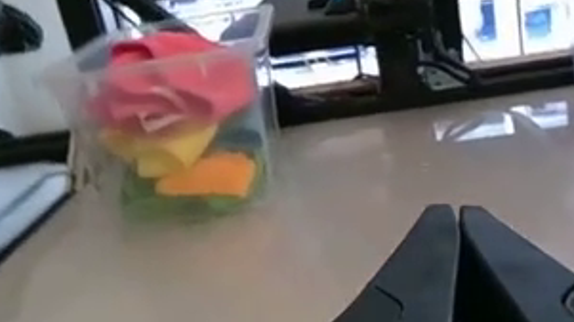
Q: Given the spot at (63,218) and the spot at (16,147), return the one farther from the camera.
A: spot at (16,147)
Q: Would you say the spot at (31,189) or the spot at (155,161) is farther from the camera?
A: spot at (31,189)
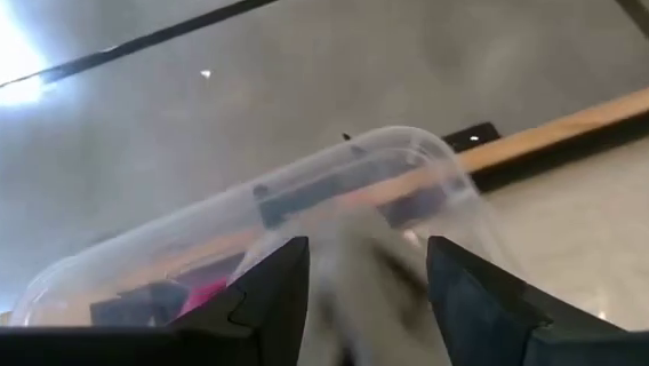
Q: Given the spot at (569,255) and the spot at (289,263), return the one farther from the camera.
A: spot at (569,255)
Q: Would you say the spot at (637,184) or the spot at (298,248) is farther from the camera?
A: spot at (637,184)
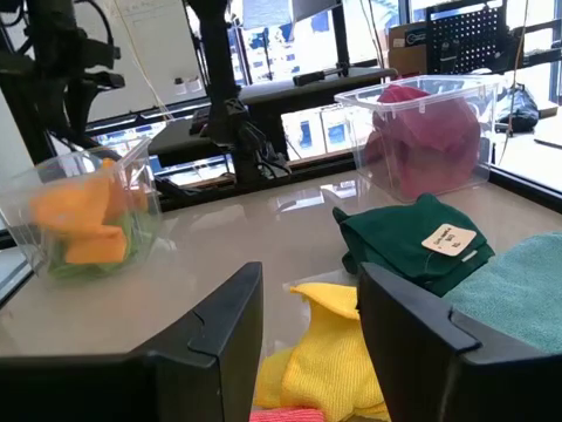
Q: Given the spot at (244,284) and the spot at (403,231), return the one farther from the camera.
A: spot at (403,231)
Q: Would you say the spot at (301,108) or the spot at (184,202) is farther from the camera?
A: spot at (301,108)
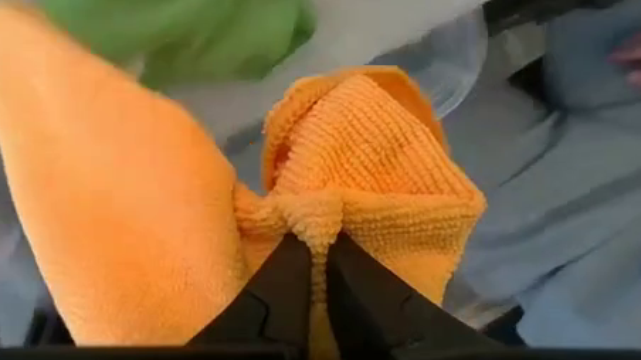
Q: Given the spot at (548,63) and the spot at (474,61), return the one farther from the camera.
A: spot at (548,63)
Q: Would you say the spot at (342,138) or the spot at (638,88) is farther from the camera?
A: spot at (638,88)
